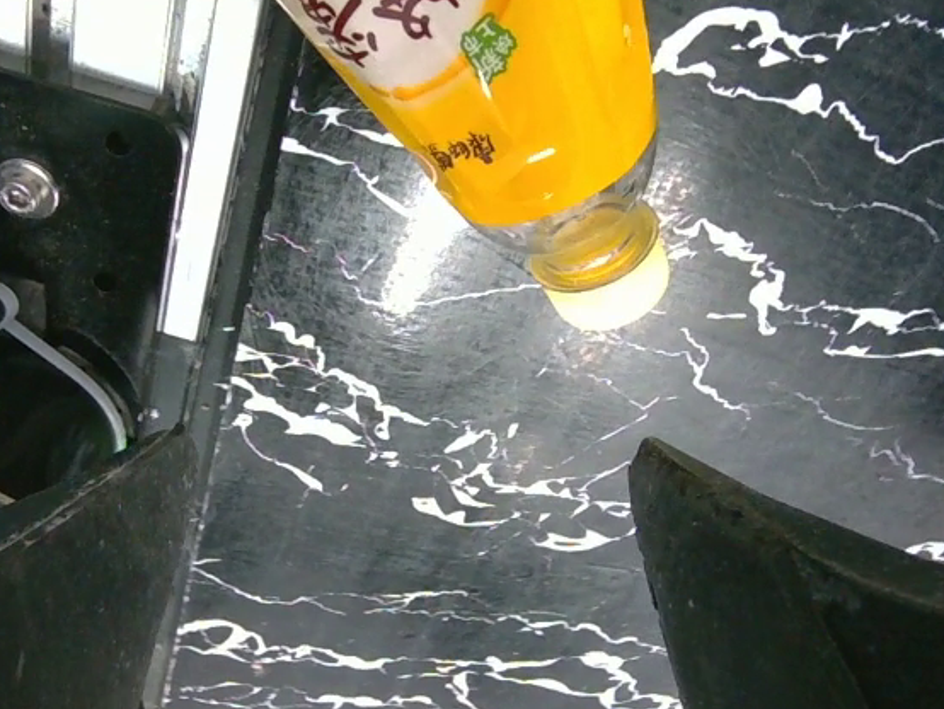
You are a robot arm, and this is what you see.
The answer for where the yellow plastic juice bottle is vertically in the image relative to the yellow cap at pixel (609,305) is up.
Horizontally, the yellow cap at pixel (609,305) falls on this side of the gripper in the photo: right
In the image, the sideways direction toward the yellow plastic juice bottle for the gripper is right.
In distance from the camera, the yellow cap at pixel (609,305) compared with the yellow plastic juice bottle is farther.
